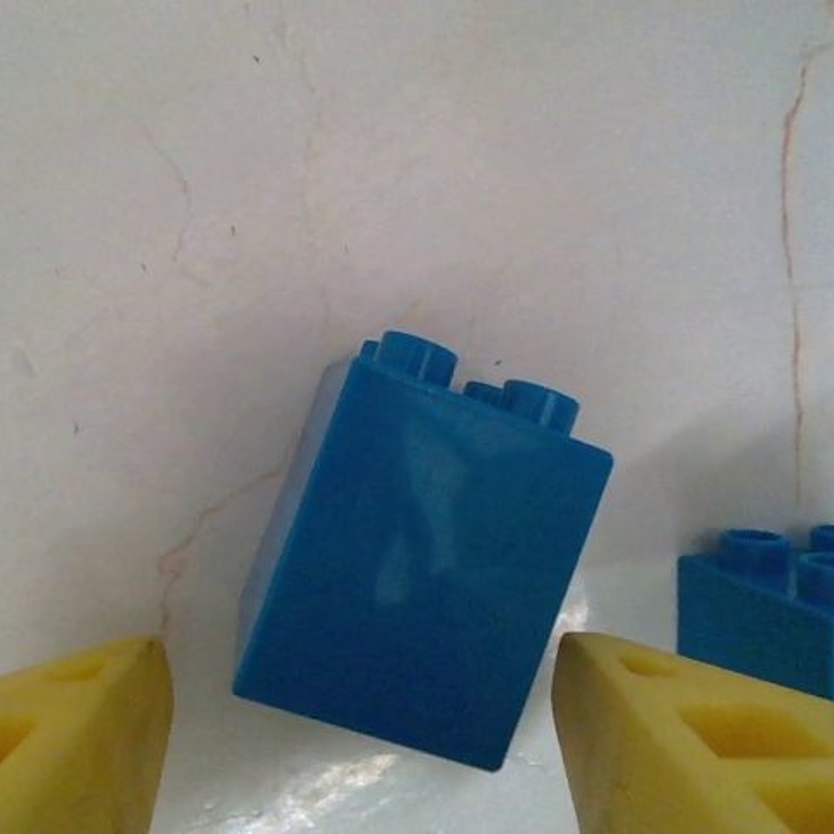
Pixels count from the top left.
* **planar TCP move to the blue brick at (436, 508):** Right: 1 centimeter and up: 3 centimeters.
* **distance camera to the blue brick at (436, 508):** 8 centimeters.
